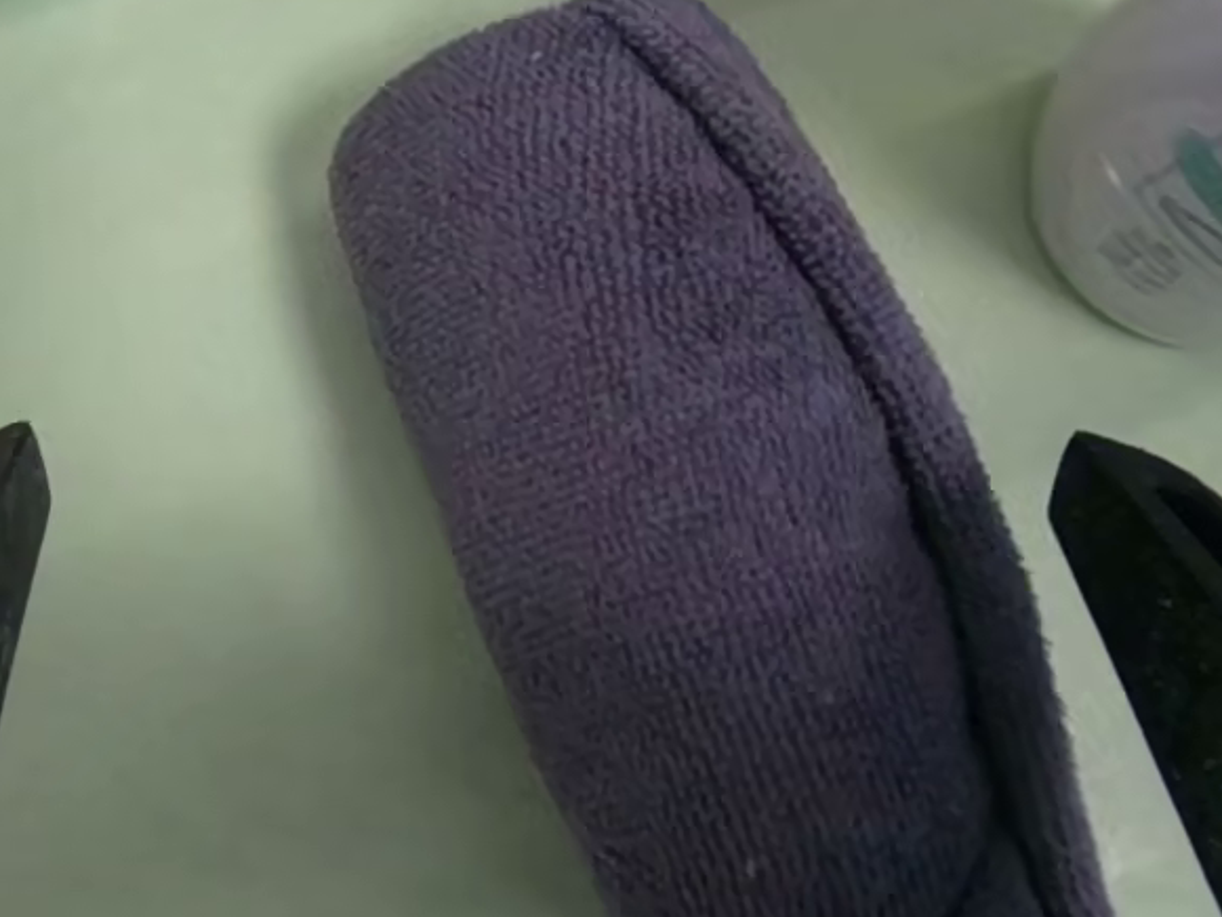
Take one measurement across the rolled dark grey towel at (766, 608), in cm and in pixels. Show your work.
Real size ≈ 5.2 cm
Edges: (515, 711), (1000, 513)
Apparent size = √((1000 − 515)² + (711 − 513)²) = 524 px
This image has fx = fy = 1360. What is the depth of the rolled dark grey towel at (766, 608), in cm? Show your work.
Depth = focal length × real size ÷ apparent size = 1360 × 5.2 ÷ 524 = 13.5 cm
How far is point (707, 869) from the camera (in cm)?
12.9
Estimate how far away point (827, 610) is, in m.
0.126
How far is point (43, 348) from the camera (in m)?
0.176
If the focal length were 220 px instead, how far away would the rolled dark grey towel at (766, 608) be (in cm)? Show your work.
Depth = focal length × real size ÷ apparent size = 220 × 5.2 ÷ 524 = 2.2 cm
